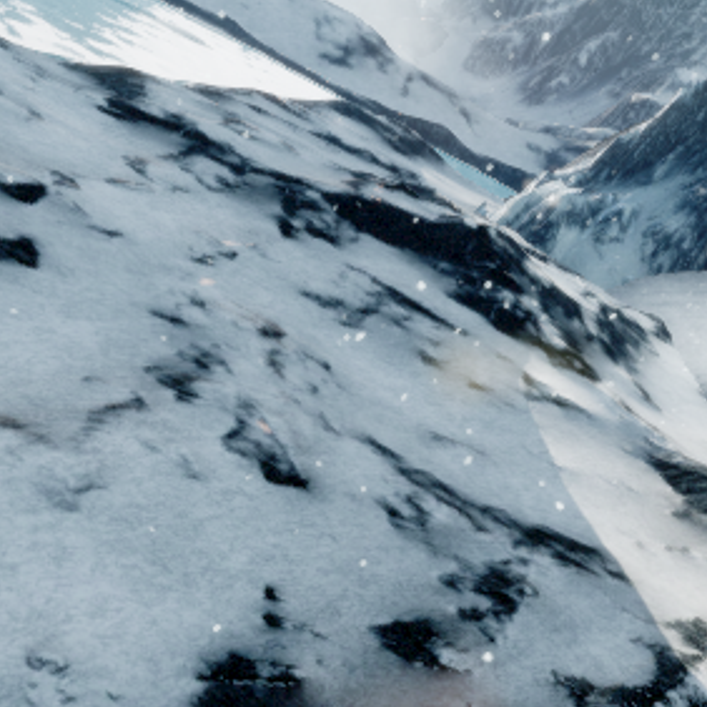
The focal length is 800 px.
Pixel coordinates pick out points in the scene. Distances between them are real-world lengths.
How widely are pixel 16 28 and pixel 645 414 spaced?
56.1 ft

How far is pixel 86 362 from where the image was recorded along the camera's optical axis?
7802 mm

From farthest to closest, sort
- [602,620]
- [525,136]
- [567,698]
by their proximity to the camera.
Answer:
[525,136] > [602,620] > [567,698]

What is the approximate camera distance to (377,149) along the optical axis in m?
27.8

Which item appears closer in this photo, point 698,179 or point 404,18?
point 698,179

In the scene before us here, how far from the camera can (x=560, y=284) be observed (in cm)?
1794

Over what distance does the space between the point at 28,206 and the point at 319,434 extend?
4549 mm

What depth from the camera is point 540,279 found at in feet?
54.0

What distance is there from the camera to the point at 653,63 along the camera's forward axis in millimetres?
64487

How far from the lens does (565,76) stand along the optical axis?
220ft

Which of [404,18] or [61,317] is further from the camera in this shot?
[404,18]

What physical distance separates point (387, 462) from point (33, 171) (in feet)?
19.7

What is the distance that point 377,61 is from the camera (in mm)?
46580

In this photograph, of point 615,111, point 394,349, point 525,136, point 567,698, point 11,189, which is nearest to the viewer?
point 567,698

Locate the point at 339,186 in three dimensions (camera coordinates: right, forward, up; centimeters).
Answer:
(-14, 1592, 293)

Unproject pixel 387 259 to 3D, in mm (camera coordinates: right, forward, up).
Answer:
(653, 14273, 1496)

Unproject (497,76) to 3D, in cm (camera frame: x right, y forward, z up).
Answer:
(1241, 7120, 2220)

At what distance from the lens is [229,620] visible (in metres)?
5.21

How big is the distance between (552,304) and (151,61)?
15.9m

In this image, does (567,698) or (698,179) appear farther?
(698,179)

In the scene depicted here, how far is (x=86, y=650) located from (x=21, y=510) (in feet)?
4.01

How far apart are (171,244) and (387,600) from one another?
6642 millimetres

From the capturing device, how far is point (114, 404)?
715cm
